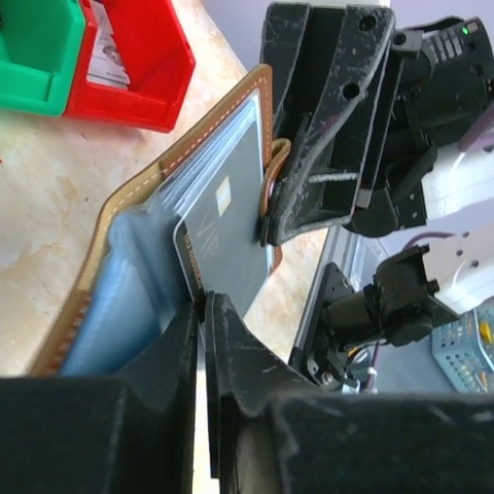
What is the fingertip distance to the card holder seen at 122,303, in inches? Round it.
2 inches away.
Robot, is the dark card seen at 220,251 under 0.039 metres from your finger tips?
Yes.
